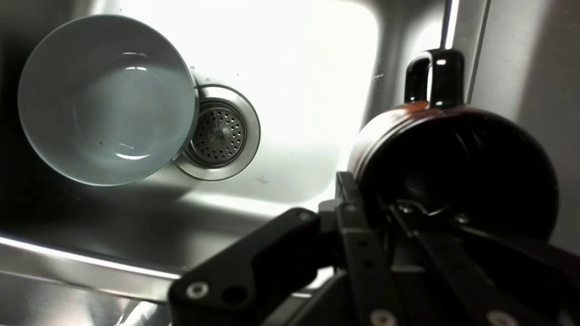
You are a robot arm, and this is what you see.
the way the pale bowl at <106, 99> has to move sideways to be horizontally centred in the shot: right.
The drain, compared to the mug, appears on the left side in the image.
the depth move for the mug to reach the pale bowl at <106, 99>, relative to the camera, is farther
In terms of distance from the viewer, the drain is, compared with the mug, farther.
